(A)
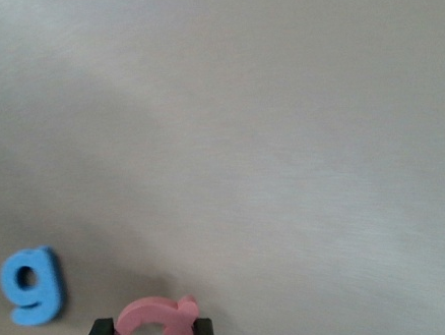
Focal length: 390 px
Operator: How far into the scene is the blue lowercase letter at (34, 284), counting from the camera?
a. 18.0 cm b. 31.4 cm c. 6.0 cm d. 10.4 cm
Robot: a. 18.0 cm
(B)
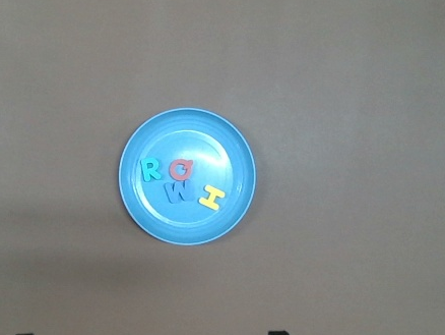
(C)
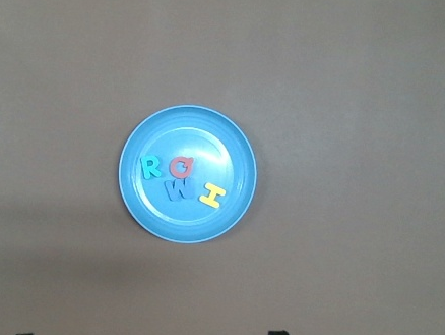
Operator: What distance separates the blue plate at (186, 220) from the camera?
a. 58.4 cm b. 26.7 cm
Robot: a. 58.4 cm
